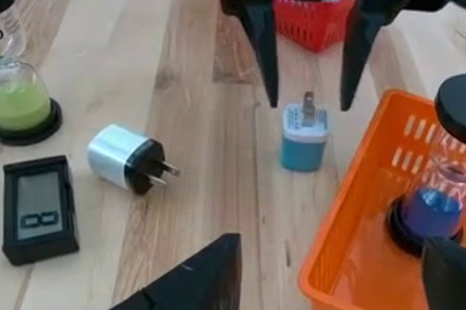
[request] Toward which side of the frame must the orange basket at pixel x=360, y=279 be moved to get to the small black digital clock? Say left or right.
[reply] left
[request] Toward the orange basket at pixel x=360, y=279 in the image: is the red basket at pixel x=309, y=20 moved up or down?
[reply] down
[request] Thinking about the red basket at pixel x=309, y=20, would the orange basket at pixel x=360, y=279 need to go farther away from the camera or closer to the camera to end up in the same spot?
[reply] farther
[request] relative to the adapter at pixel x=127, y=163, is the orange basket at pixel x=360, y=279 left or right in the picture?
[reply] right
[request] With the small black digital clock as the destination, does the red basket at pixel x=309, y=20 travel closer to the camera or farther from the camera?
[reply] closer
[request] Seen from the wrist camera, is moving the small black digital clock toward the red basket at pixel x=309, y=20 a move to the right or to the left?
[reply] right
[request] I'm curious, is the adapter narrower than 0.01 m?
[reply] No
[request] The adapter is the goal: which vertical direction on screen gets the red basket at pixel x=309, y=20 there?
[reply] down
